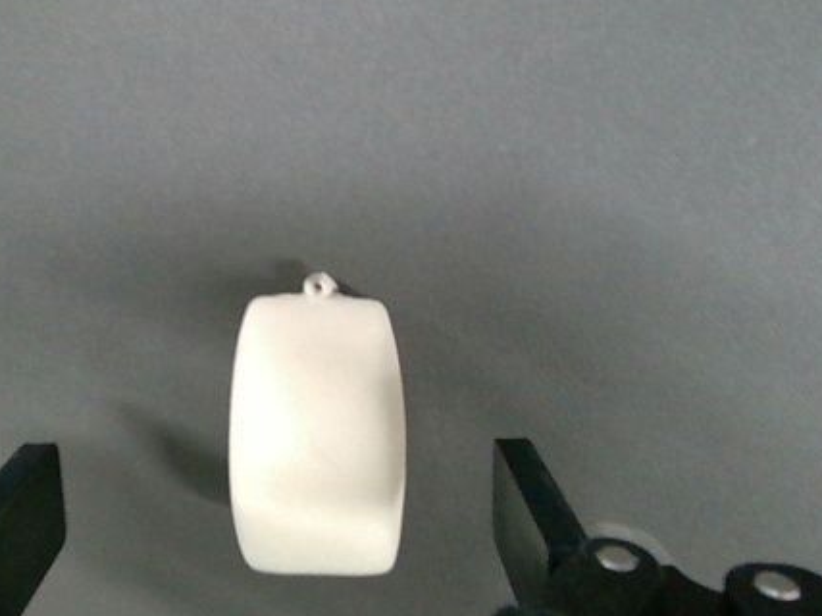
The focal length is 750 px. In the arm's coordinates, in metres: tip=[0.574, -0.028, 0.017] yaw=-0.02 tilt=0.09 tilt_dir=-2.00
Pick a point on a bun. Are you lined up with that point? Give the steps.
Bun: at (314, 436)
Spot straight below the gripper: (280, 490)
Error right in the picture ~ 0.010 m
Error up in the picture ~ 0.021 m
Picture right, in the arm's axes = (cos(yaw), sin(yaw)) = (cos(-0.02), sin(-0.02)) = (1.000, -0.020)
Picture up, in the arm's axes = (-sin(yaw), cos(yaw)) = (0.020, 1.000)
Move = error right * picture right + error up * picture up = 0.010 * (1.000, -0.020) + 0.021 * (0.020, 1.000) = (0.010, 0.021) m
Target = tip + move = (0.574, -0.028) + (0.010, 0.021) = (0.584, -0.007) m
Length of the move = sqrt(0.010**2 + 0.021**2) = 0.023 m
Lined up (within 0.02 m)? 0.023 >= 0.02, so no
